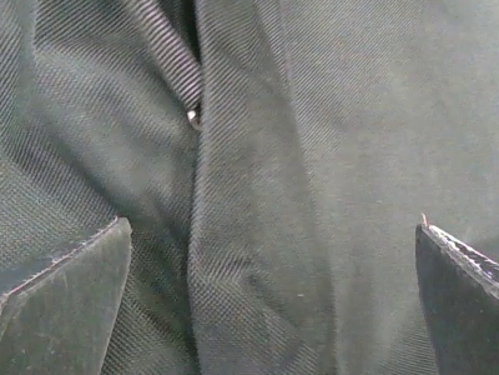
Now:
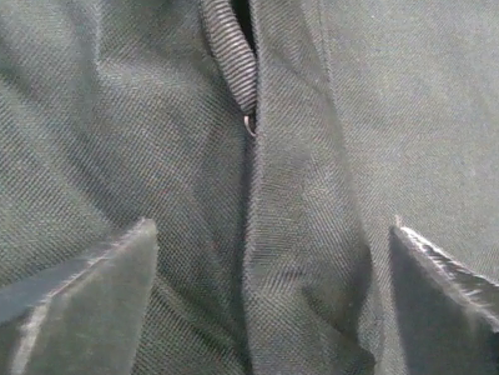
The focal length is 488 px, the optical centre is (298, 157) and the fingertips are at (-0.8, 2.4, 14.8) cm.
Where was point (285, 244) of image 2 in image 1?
[233, 233]
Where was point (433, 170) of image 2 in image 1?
[393, 169]
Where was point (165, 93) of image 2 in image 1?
[105, 82]
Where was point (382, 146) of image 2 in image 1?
[341, 145]
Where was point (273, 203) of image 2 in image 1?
[220, 190]
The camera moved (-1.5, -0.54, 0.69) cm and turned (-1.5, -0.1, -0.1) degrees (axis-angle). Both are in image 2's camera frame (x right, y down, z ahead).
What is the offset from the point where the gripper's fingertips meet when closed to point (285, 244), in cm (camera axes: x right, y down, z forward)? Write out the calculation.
Same point in image 1: (233, 233)
Lens distortion: small
Without the rotation = (233, 233) rotated by (1.5, 0.1, 0.1) degrees = (234, 220)
Parallax in x = 234 - 285 = -51 px
Pixels from centre = 234 - 298 = -64 px
Depth = (focal length * move right - pixels from centre * move ahead) / parallax = (488 * (-1.5) - (-64) * 0.69) / (-51) = (-732 - (-44.16)) / (-51) = -687.84 / (-51) = 13.5 cm
Right of the camera = (x - centre x) * depth / focal length = (285 - 298) * 13.5 / 488 = -0.4 cm
Down from the camera = (y - centre y) * depth / focal length = (244 - 157) * 13.5 / 488 = 2.4 cm
From the fingertips = (right, down, depth) - fingertips = (-0.4, 2.4, 13.5) - (-0.8, 2.4, 14.8) = (0.4, 0.0, -1.3) cm
Between the fingers? maybe
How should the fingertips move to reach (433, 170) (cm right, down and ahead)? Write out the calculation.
Same point in image 1: (393, 169)
Lens distortion: small
Without the rotation = (393, 169) rotated by (1.5, 0.1, 0.1) degrees = (394, 156)
Parallax in x = 394 - 433 = -39 px
Pixels from centre = 394 - 298 = 96 px
Depth = (focal length * move right - pixels from centre * move ahead) / parallax = (488 * (-1.5) - 96 * 0.69) / (-39) = (-732 - 66.24) / (-39) = -798.24 / (-39) = 20.5 cm
Right of the camera = (x - centre x) * depth / focal length = (433 - 298) * 20.5 / 488 = 5.7 cm
Down from the camera = (y - centre y) * depth / focal length = (170 - 157) * 20.5 / 488 = 0.5 cm
From the fingertips = (right, down, depth) - fingertips = (5.7, 0.5, 20.5) - (-0.8, 2.4, 14.8) = (6.5, -1.9, 5.7) cm
Between the fingers? no
